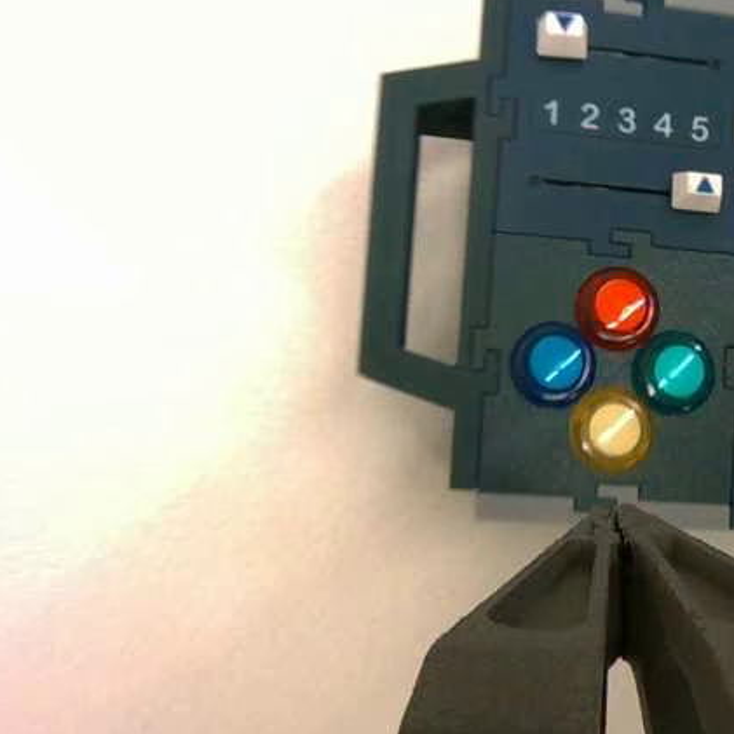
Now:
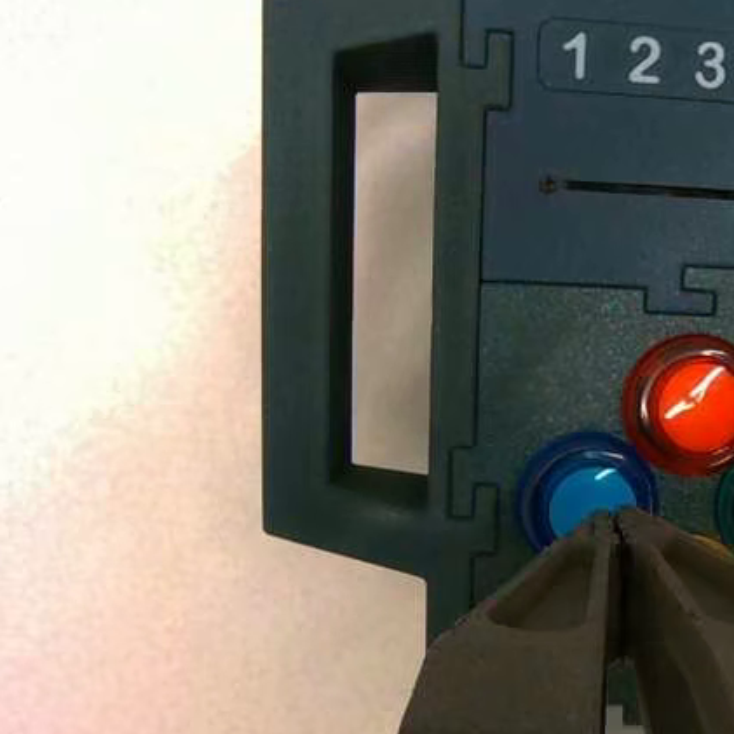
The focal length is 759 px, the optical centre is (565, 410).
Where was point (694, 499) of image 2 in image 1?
[618, 366]
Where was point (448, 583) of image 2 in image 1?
[467, 410]
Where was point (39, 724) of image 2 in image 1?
[153, 572]
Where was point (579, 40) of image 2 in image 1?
[553, 104]
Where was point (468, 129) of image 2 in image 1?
[490, 150]
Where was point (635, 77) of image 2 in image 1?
[585, 125]
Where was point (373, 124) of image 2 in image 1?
[421, 168]
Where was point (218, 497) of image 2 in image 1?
[299, 410]
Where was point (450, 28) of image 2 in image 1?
[482, 96]
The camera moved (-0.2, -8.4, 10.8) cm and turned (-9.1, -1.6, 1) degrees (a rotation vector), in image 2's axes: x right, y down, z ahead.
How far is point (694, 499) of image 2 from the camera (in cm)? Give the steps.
Same point in image 1: (618, 366)
Lens distortion: small
Corrected for the turn = (618, 366) rotated by (9.1, 1.6, -1) degrees = (639, 241)
Parallax in y = 241 − 499 = -258 px
Pixels from centre = 241 − 410 = -169 px
Depth = (focal length × move down − pixels from centre × move ahead) ÷ parallax = (759 × (-8.4) − (-169) × 10.8) ÷ (-258) = (-6375.6 − (-1825.2)) ÷ (-258) = -4550.4 ÷ (-258) = 17.6 cm
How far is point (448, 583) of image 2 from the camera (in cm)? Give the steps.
Same point in image 1: (467, 410)
Lens distortion: small
Corrected for the turn = (467, 410) rotated by (9.1, 1.6, -1) degrees = (486, 290)
Parallax in y = 290 − 583 = -293 px
Pixels from centre = 290 − 410 = -120 px
Depth = (focal length × move down − pixels from centre × move ahead) ÷ parallax = (759 × (-8.4) − (-120) × 10.8) ÷ (-293) = (-6375.6 − (-1296)) ÷ (-293) = -5079.6 ÷ (-293) = 17.3 cm
